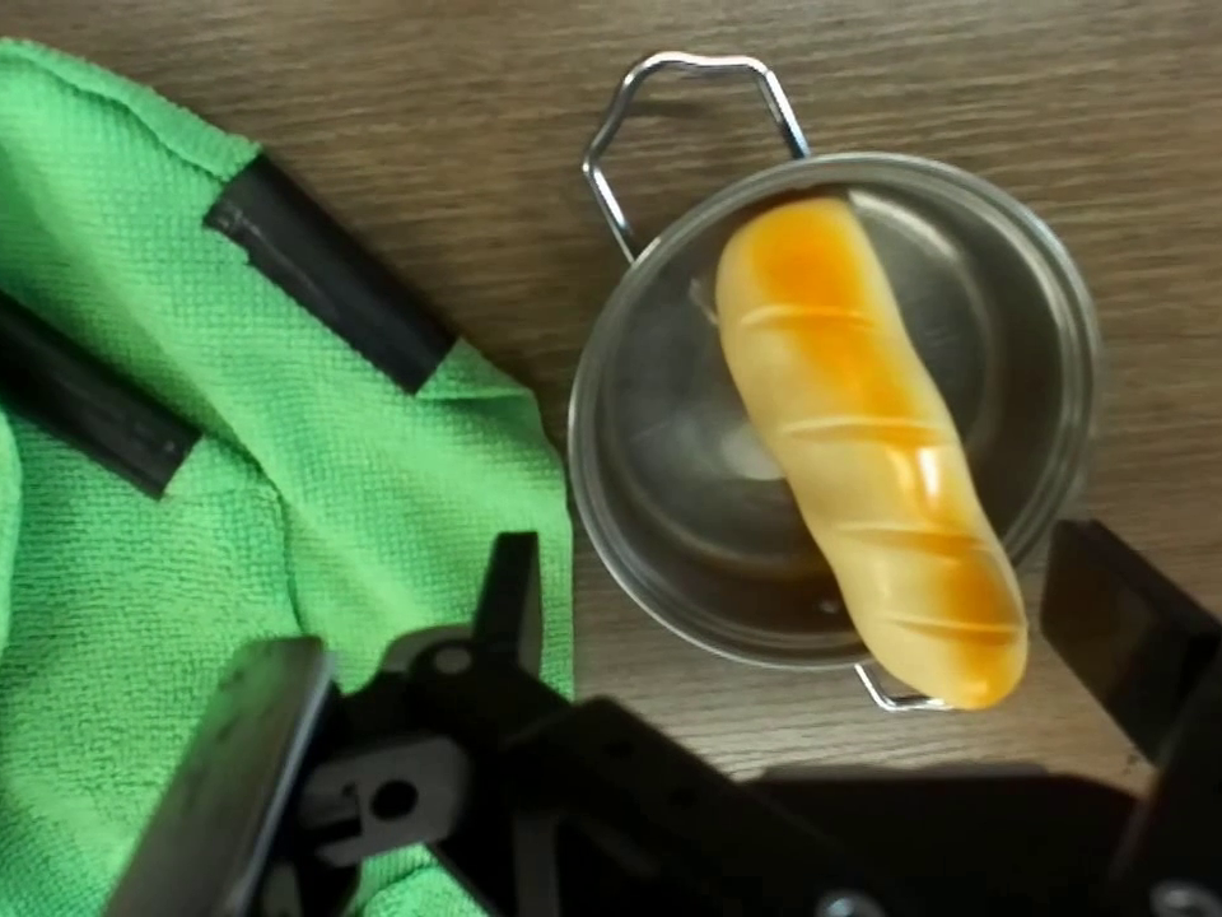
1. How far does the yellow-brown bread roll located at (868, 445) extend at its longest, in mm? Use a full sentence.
Physically, the yellow-brown bread roll located at (868, 445) is about 98 millimeters in length.
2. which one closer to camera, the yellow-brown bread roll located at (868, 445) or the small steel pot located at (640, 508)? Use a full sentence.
In the comparison between the yellow-brown bread roll located at (868, 445) and the small steel pot located at (640, 508), the closer to the camera is the yellow-brown bread roll.
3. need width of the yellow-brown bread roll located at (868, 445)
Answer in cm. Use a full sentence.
The yellow-brown bread roll located at (868, 445) has a width of 3.1 centimeters.
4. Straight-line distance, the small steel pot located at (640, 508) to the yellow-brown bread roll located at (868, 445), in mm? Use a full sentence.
The estimated distance from the yellow-brown bread roll located at (868, 445) to the small steel pot located at (640, 508) is 55 millimeters.
